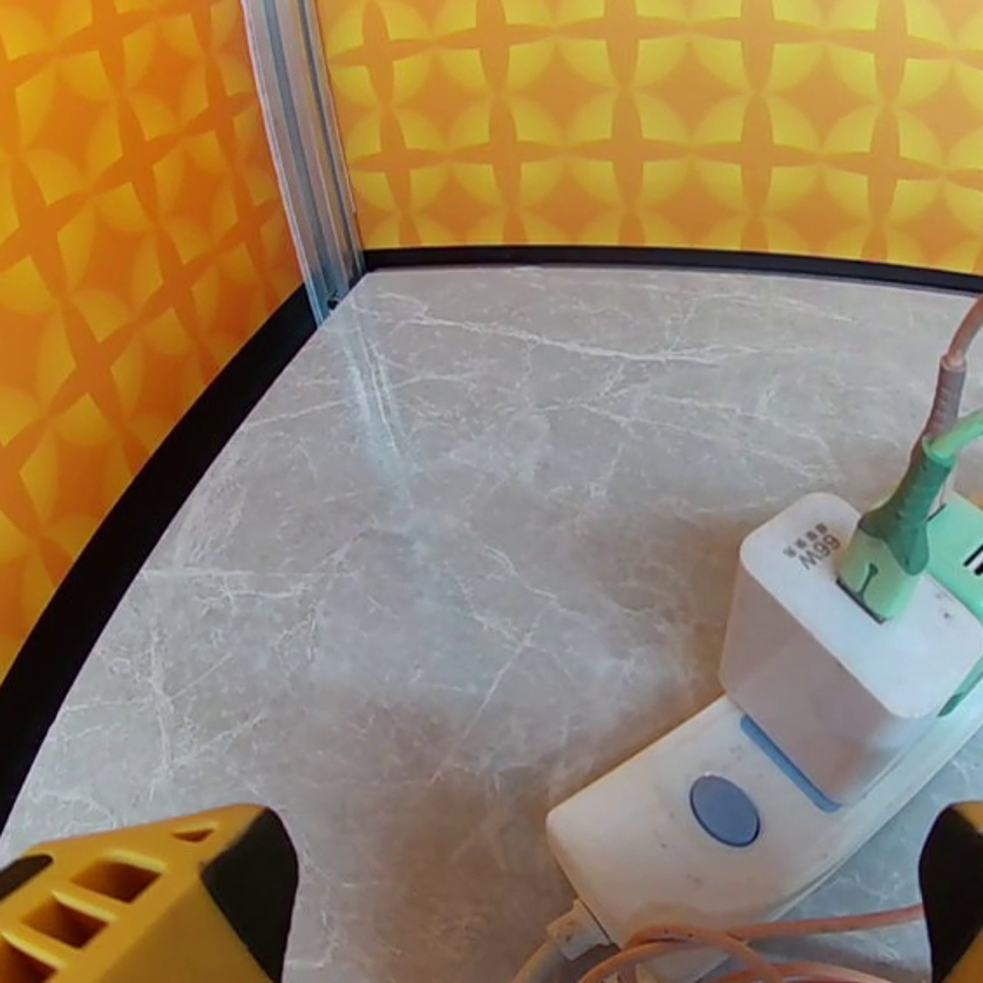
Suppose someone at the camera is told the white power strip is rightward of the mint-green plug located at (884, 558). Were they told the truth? No
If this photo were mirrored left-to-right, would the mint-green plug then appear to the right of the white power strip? No
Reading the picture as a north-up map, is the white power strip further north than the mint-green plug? No
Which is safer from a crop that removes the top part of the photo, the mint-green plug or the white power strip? The white power strip
